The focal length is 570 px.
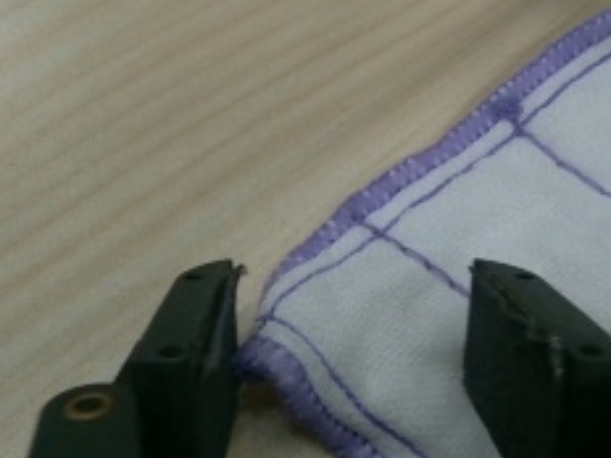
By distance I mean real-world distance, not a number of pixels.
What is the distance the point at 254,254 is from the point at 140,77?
0.180 ft

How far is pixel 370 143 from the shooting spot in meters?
0.139

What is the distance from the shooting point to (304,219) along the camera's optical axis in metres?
0.128

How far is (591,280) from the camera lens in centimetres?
12.7

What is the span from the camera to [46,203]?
0.414 feet

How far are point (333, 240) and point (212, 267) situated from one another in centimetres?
3.6

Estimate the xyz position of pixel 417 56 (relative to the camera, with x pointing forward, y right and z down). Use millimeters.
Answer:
(151, 29, -45)

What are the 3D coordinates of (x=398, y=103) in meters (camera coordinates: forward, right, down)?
(0.144, 0.023, -0.031)

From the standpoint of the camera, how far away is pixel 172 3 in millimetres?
154

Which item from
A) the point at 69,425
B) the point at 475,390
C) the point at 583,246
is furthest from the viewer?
the point at 583,246

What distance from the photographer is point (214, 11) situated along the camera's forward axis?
15.3cm

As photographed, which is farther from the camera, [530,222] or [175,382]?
[530,222]

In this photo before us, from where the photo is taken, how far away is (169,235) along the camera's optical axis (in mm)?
125

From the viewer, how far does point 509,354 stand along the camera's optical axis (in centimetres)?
8.0

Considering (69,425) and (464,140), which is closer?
(69,425)

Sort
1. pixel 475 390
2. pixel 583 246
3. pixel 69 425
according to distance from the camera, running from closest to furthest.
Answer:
pixel 69 425 → pixel 475 390 → pixel 583 246

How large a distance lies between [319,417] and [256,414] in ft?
0.041

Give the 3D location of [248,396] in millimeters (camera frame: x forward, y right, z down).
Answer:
(112, -11, 33)

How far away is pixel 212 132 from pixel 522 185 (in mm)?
75

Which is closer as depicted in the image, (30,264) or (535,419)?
(535,419)

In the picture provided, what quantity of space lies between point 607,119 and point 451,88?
4.0cm

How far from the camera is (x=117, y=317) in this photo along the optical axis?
0.116m
